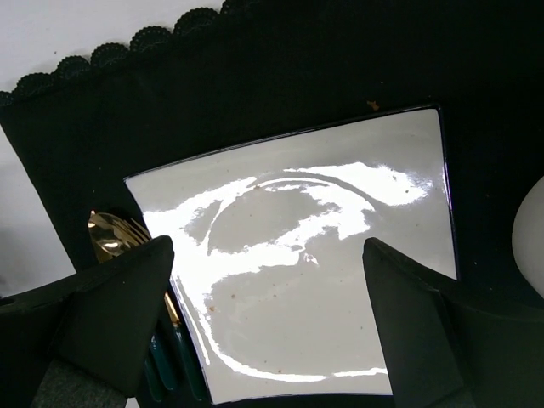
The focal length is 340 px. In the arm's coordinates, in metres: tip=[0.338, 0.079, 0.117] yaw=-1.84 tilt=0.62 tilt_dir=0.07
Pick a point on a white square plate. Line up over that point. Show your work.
White square plate: at (297, 281)
Where the gripper would land: (301, 195)
Gap right in the image ≈ -0.001 m
Gap up in the image ≈ -0.070 m
Image right, in the arm's axes = (cos(yaw), sin(yaw)) = (cos(-1.84), sin(-1.84)) = (-0.266, -0.964)
Image up, in the arm's axes = (-sin(yaw), cos(yaw)) = (0.964, -0.266)
Move = gap right · image right + gap up · image up = -0.001 · (-0.266, -0.964) + (-0.070) · (0.964, -0.266) = (-0.067, 0.020) m
Target = tip + move = (0.338, 0.079) + (-0.067, 0.020) = (0.271, 0.099) m
Length of the move = √((-0.067)² + 0.020²) = 0.070 m
Lined up before the move (within 0.02 m)? 0.070 ≥ 0.02, so no
